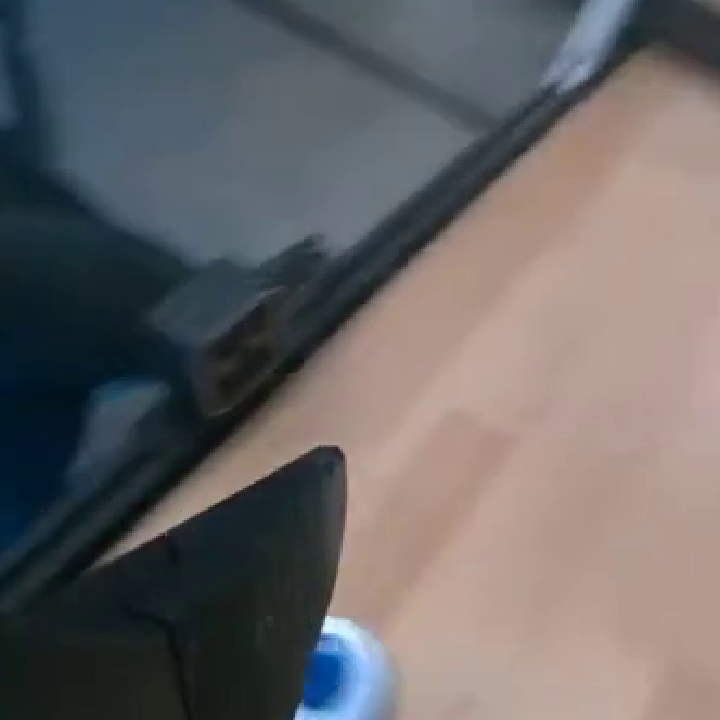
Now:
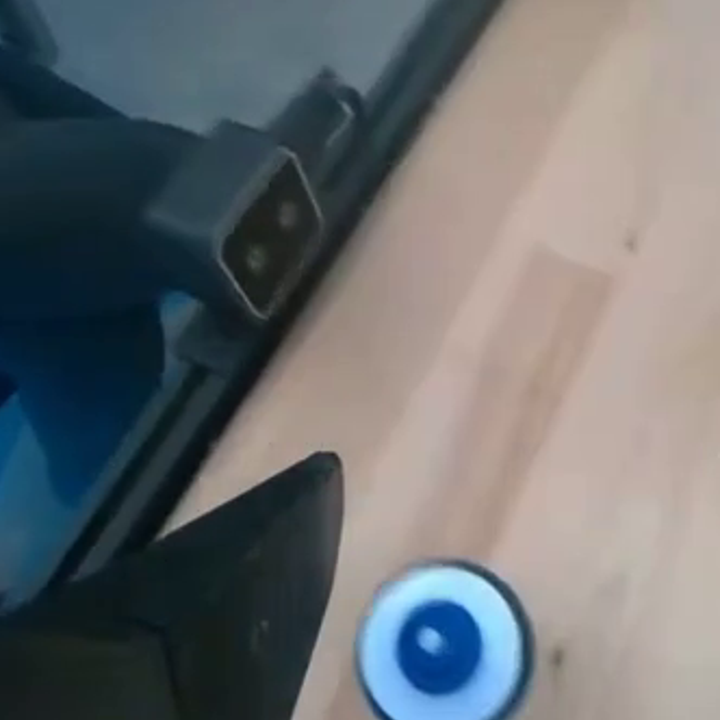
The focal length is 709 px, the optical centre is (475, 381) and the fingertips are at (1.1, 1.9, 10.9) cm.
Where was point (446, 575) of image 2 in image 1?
[347, 625]
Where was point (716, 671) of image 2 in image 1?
out of view
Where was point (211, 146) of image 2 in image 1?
[212, 274]
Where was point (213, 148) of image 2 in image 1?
[207, 276]
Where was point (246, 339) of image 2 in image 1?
[195, 433]
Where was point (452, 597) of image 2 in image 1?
[344, 638]
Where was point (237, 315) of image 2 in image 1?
[194, 410]
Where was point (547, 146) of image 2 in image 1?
[475, 329]
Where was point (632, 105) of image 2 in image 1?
[549, 313]
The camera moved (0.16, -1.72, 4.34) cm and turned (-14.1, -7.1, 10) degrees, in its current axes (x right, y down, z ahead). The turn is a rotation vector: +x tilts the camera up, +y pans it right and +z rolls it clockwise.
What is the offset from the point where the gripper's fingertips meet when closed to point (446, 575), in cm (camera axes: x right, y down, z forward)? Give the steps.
Match in image 1: (347, 625)
Lens distortion: small
Without the rotation = (347, 625) rotated by (14.1, 7.1, -10) degrees = (467, 450)
Disparity in y = 450 - 575 = -125 px
Pixels from centre = 450 - 381 = 69 px
Depth = (focal length * move down - pixels from centre * move ahead) / disparity = (709 * (-1.72) - 69 * 4.34) / (-125) = (-1219.48 - 299.46) / (-125) = -1518.94 / (-125) = 12.2 cm
Right of the camera = (x - centre x) * depth / focal length = (446 - 475) * 12.2 / 709 = -0.5 cm
Down from the camera = (y - centre y) * depth / focal length = (575 - 381) * 12.2 / 709 = 3.3 cm
From the fingertips = (right, down, depth) - fingertips = (-0.5, 3.3, 12.2) - (1.1, 1.9, 10.9) = (-1.6, 1.4, 1.3) cm
Between the fingers? no
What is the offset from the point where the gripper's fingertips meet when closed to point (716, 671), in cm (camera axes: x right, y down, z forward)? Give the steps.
Match in image 1: out of view, so can't triangulate
Depth by eye: about 20.0 cm
Right of the camera: about 6.9 cm
Down from the camera: about 8.3 cm
From the fingertips = (right, down, depth) - fingertips = (6.9, 8.3, 20.0) - (1.1, 1.9, 10.9) = (5.8, 6.4, 9.1) cm
Between the fingers? no
